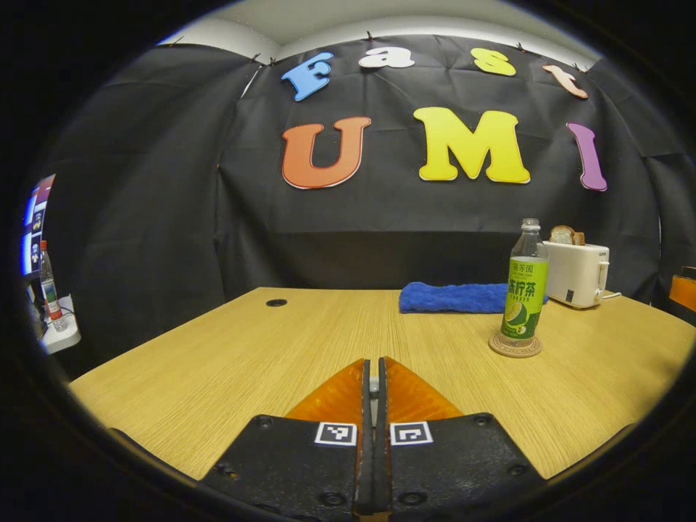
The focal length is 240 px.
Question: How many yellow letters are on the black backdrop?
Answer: Two yellow letters

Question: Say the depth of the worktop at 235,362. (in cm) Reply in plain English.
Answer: The worktop at 235,362 appears at a camera distance of 26.3 cm.

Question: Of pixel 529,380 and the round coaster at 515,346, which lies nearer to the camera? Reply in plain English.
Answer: Of pixel 529,380 and the round coaster at 515,346, nearest the camera position is pixel 529,380.

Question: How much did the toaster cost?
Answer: The photo can't show what the toaster cost, so I can't tell.

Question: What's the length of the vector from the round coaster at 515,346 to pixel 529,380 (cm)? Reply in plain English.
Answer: From the round coaster at 515,346 to pixel 529,380 it is 8.3 cm.

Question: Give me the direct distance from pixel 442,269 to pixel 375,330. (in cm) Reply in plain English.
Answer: Between pixel 442,269 and pixel 375,330, the distance is 31.9 cm.

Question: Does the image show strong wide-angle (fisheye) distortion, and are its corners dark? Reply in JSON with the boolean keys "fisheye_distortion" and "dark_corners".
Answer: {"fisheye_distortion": true, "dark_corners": true}

